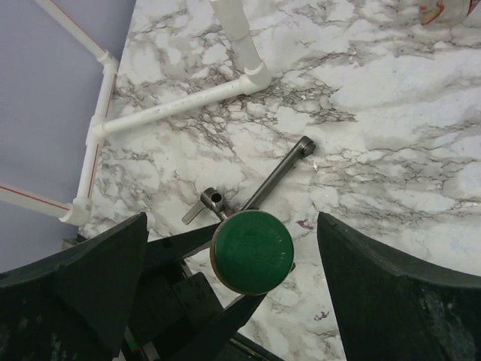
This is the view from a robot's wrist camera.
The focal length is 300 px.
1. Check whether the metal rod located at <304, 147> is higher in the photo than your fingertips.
Yes.
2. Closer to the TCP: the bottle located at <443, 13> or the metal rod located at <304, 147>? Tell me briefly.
Should be the metal rod.
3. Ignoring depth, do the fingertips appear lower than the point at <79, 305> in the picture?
No.
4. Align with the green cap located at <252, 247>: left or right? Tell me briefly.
Should be right.
